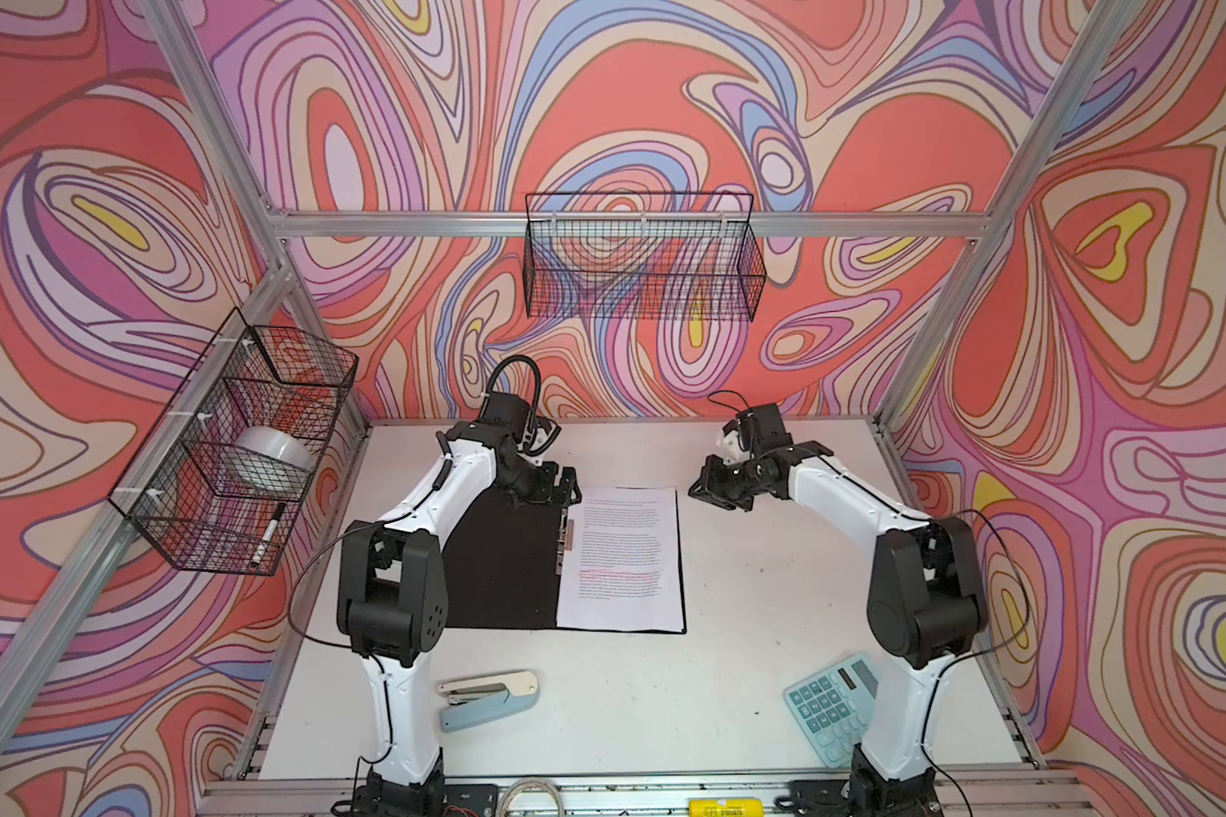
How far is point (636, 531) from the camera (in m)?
1.050
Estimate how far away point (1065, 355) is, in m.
0.789
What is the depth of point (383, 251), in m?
0.977
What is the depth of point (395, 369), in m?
1.158
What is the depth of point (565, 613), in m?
0.935
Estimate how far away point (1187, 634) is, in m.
0.626
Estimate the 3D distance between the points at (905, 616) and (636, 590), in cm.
49.3
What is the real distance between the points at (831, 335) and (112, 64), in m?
1.166
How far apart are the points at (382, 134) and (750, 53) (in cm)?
55.3
